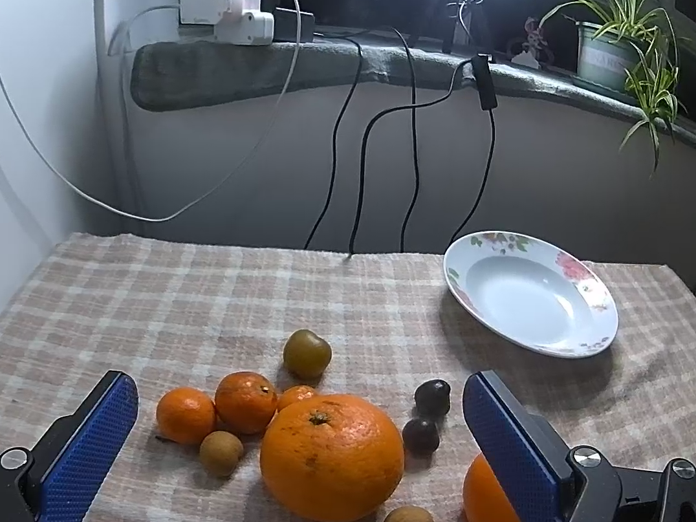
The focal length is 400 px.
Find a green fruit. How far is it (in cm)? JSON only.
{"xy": [306, 354], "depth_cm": 26.0}
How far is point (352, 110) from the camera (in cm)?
46.0
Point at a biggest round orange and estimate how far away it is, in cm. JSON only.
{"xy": [332, 458], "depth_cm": 16.3}
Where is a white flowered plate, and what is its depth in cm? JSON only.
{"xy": [519, 283], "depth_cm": 35.3}
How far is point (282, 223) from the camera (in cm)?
54.7
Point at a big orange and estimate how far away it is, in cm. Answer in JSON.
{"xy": [493, 520], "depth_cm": 14.5}
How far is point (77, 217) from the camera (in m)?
0.438
